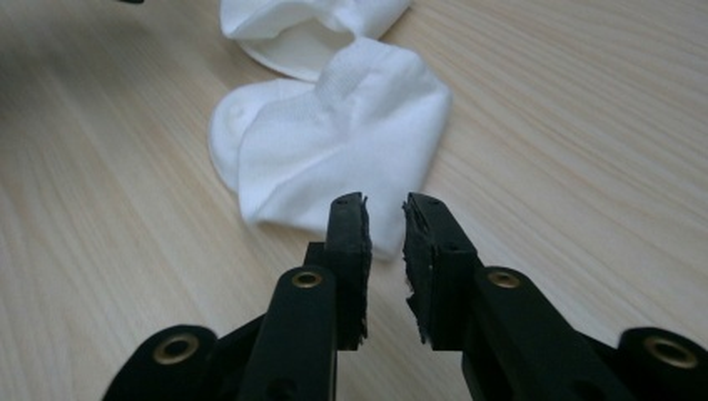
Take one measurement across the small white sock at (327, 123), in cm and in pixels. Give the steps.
Physical size ≈ 7.7 cm
Opposite edges: (301, 227), (347, 48)
Size in pixels = √((347 − 301)² + (227 − 48)²) = 185 px
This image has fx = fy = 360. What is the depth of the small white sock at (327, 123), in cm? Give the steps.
Distance = focal length × physical size ÷ size in pixels = 360 × 7.7 ÷ 185 = 15.0 cm
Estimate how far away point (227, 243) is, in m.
0.146
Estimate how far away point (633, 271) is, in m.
0.135
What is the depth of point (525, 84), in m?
0.183
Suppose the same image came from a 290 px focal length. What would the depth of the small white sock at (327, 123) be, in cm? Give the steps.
Distance = focal length × physical size ÷ size in pixels = 290 × 7.7 ÷ 185 = 12.1 cm
